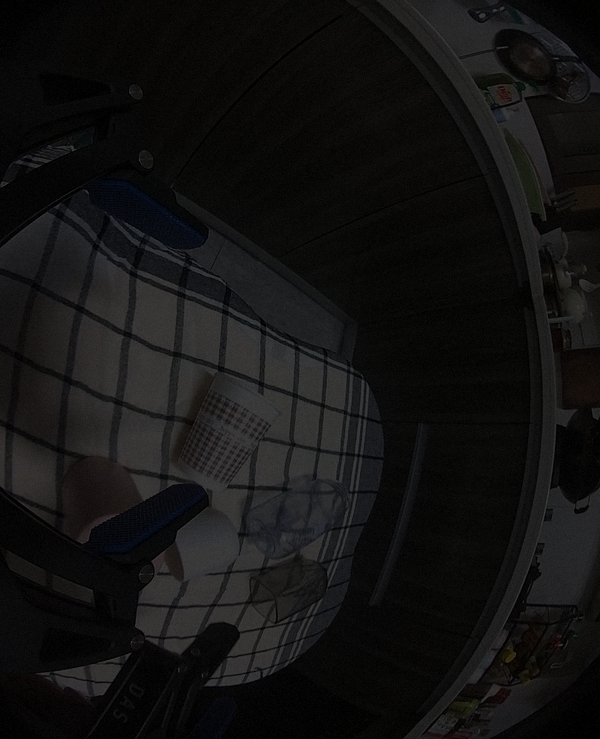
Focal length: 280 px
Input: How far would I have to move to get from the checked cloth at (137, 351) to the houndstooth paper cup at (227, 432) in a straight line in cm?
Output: 11 centimetres
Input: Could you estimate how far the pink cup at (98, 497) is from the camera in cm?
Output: 13 centimetres
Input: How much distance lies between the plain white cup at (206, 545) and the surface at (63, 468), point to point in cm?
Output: 14 centimetres
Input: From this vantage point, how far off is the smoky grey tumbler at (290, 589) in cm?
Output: 26 centimetres
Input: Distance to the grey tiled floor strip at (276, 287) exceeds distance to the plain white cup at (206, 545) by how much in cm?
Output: 78 centimetres
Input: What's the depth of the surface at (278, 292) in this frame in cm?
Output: 98 centimetres
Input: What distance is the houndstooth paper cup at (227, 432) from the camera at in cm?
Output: 23 centimetres
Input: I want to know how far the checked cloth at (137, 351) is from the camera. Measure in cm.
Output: 23 centimetres
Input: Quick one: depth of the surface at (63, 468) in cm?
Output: 18 centimetres
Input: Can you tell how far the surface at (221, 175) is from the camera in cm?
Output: 57 centimetres
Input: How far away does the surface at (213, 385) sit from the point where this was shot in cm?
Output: 24 centimetres
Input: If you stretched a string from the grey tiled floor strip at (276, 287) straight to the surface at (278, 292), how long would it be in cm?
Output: 2 centimetres
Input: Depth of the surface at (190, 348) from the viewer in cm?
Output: 27 centimetres
